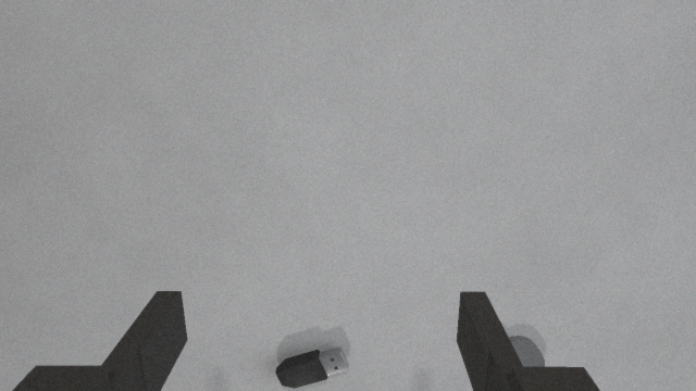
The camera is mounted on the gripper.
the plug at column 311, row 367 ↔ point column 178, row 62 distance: 15.8 centimetres
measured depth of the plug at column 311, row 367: 24.5 centimetres
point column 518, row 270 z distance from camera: 23.1 centimetres
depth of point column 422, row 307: 24.0 centimetres
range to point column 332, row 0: 19.1 centimetres
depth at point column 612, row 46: 19.4 centimetres
